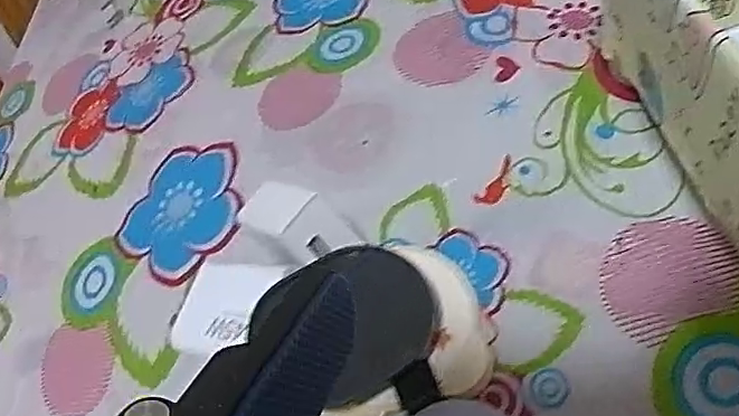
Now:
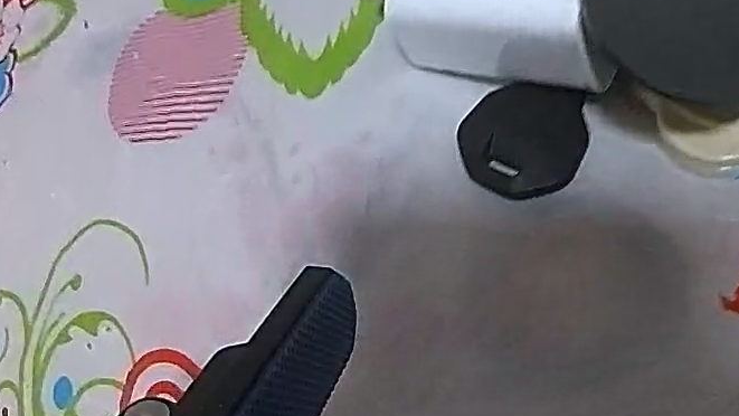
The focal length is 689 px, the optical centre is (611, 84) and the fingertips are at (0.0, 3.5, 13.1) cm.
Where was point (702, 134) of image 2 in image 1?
[346, 411]
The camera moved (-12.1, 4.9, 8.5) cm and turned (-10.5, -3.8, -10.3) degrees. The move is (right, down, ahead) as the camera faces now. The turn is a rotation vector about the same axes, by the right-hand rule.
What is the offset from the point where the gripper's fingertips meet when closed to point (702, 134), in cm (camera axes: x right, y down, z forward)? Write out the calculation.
Same point in image 1: (346, 411)
Lens distortion: too large to triangulate
Depth by eye ≈ 16.1 cm
Right of the camera = (x − centre x) × depth / focal length = (702 − 611) × 16.1 / 689 = 2.1 cm
Down from the camera = (y − centre y) × depth / focal length = (134 − 84) × 16.1 / 689 = 1.2 cm
Offset = (right, down, depth) − fingertips = (2.1, 1.2, 16.1) − (0.0, 3.5, 13.1) = (2.1, -2.3, 3.0) cm
Would closing now pinch that exact spot? no
